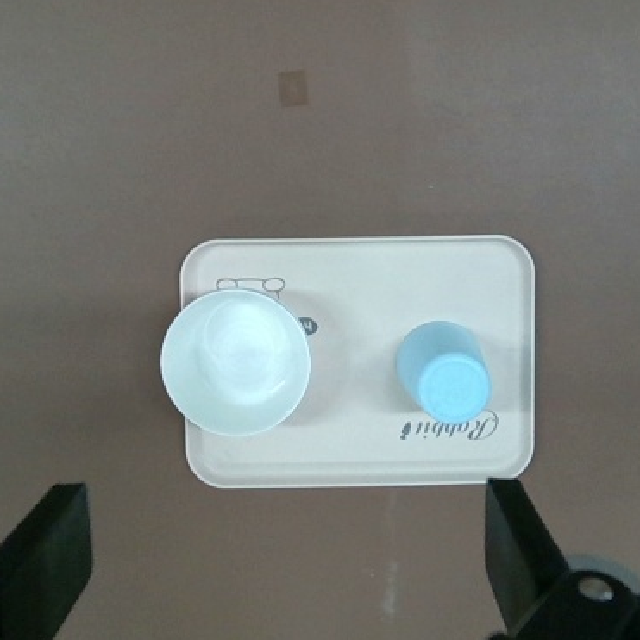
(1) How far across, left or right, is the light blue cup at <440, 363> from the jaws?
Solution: 9.1 cm to the right.
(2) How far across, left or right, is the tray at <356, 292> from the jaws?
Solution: 3.0 cm to the right.
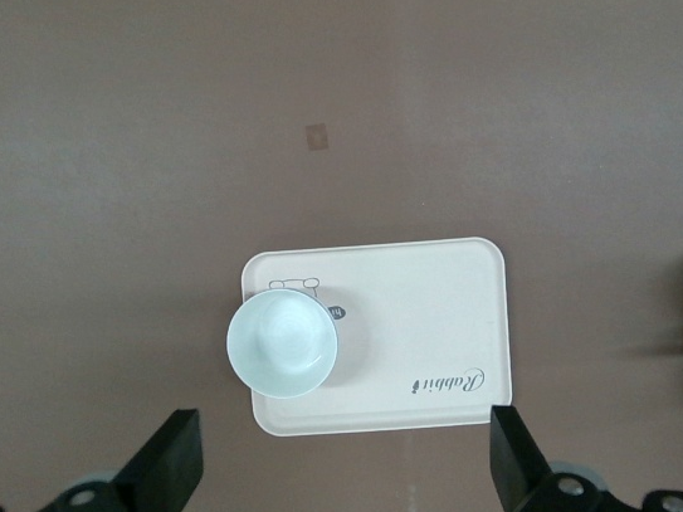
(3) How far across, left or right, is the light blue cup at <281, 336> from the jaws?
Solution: 10.3 cm to the left.
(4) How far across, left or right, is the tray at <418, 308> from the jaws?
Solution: 5.6 cm to the right.
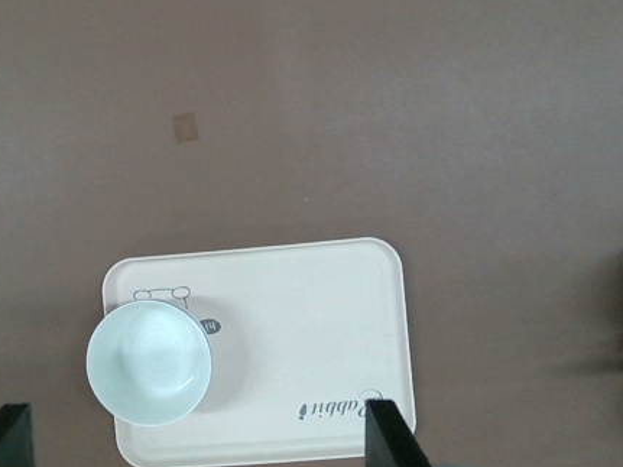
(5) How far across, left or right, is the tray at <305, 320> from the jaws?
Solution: 7.9 cm to the right.
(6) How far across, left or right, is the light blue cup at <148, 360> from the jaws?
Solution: 8.1 cm to the left.
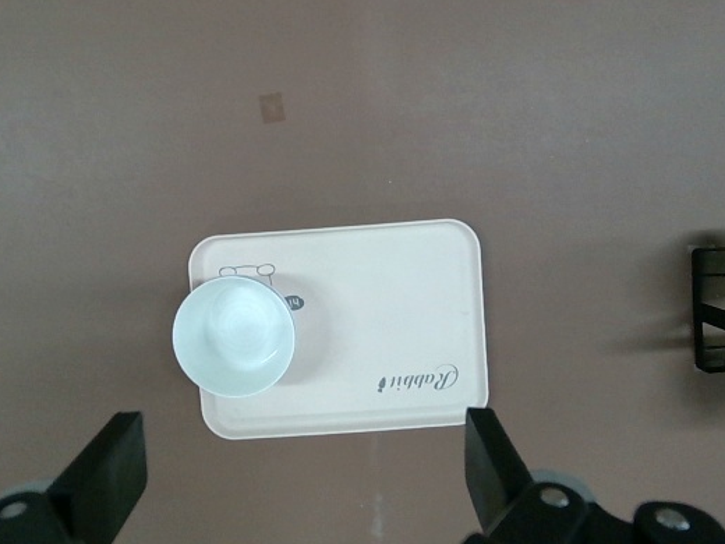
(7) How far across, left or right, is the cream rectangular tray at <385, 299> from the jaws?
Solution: 5.6 cm to the right.
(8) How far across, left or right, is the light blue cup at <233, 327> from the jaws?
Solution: 10.3 cm to the left.
